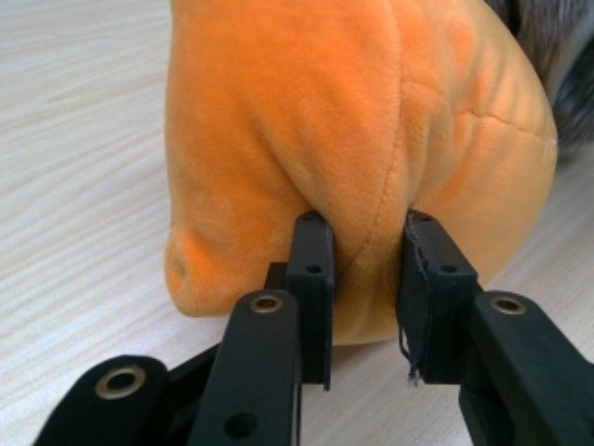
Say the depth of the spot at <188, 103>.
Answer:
Around 96 millimetres
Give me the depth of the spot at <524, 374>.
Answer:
Around 52 millimetres
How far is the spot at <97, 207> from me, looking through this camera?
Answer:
Around 198 millimetres
